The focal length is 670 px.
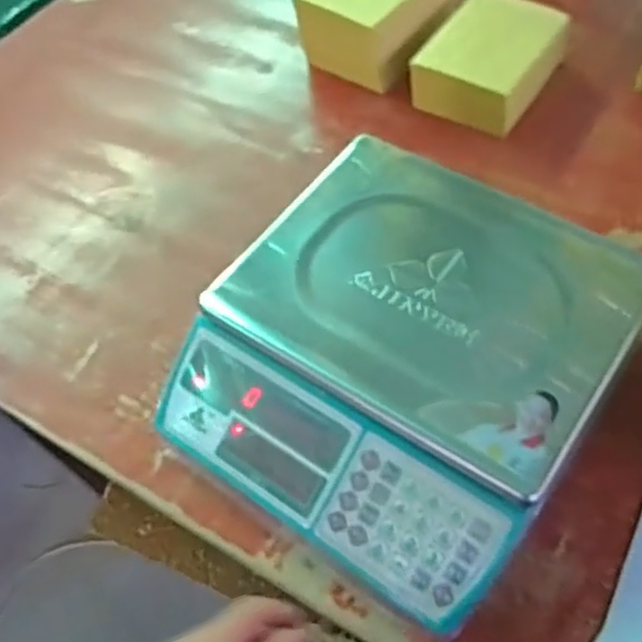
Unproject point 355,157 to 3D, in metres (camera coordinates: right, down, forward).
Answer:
(0.032, -0.144, 0.597)

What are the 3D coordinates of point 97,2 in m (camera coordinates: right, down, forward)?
(-0.305, -0.439, 0.976)

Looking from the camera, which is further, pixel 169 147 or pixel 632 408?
pixel 169 147

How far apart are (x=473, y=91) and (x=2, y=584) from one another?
1.311 metres

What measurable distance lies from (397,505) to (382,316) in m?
0.141

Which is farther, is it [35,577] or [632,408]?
[35,577]

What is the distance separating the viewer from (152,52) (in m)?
0.901

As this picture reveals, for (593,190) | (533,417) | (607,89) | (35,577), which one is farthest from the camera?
(35,577)

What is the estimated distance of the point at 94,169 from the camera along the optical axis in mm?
785

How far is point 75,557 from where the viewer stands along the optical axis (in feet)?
4.510

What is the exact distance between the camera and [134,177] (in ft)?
2.530

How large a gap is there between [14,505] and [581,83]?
1351 millimetres

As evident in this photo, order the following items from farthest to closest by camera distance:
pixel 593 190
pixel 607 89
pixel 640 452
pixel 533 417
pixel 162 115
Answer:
pixel 162 115
pixel 607 89
pixel 593 190
pixel 640 452
pixel 533 417

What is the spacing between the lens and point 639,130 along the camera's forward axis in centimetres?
72.2

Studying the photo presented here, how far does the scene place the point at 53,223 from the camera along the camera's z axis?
74.7cm

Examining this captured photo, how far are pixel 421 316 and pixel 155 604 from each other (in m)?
1.008

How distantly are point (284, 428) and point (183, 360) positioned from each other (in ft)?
0.352

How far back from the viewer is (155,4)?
0.970 metres

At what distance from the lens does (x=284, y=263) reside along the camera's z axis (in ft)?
1.776

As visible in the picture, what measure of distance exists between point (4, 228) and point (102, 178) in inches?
4.51

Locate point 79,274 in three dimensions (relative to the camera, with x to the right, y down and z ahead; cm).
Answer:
(-24.3, -4.6, 70.9)

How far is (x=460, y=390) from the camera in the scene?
0.462 meters

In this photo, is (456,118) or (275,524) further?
(456,118)
